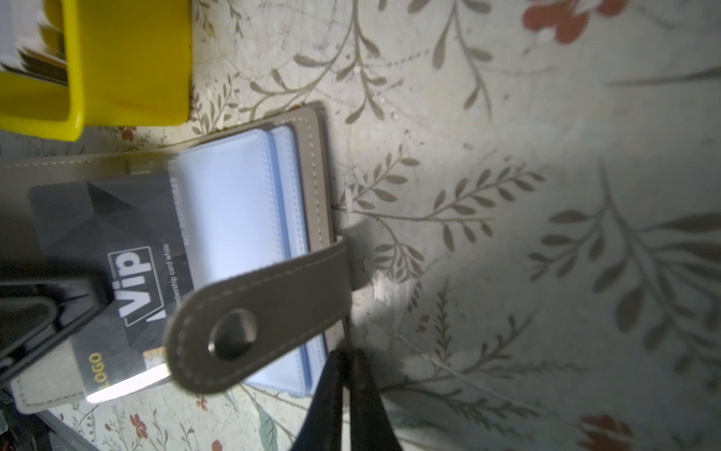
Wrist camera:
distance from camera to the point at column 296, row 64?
Around 8.7 centimetres.

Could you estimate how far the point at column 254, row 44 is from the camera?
Around 9.3 centimetres.

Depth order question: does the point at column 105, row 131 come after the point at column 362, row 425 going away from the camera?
Yes.

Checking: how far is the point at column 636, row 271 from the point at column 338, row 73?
Around 9.4 centimetres.

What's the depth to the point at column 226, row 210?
Around 10.3 centimetres.

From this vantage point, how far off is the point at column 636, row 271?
Around 6.0 centimetres.

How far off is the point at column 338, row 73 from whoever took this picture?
Around 8.2 centimetres.

